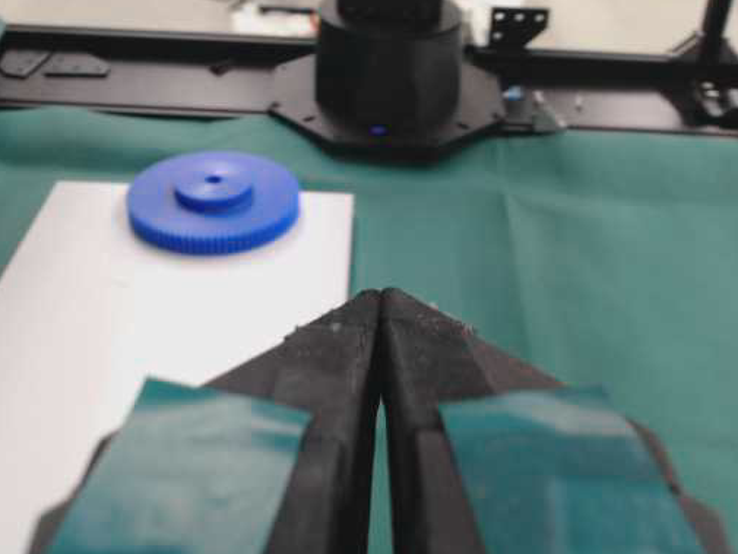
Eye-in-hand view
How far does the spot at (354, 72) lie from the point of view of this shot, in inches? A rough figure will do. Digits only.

27

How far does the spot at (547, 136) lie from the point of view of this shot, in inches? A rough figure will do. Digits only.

28

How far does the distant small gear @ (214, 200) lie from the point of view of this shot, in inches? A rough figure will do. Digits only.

23

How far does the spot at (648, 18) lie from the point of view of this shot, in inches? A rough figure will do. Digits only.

88

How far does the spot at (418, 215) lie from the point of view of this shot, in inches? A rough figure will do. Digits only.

24

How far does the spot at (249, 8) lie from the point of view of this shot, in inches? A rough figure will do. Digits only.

85

